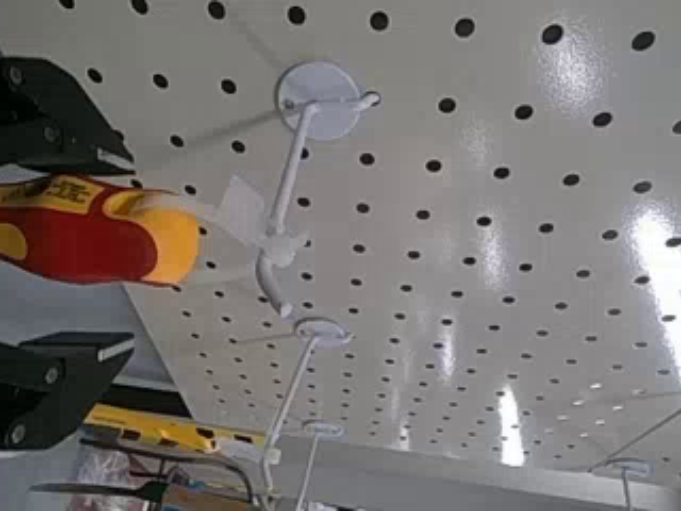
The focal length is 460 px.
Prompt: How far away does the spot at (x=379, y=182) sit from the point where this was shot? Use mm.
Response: 211

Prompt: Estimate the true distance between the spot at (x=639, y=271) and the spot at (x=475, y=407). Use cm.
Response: 18.4

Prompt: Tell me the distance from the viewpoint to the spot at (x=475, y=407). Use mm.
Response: 372

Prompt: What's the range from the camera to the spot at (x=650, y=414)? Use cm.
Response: 34.6

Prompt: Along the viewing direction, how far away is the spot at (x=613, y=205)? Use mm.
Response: 205

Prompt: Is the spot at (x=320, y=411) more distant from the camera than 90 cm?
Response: No.

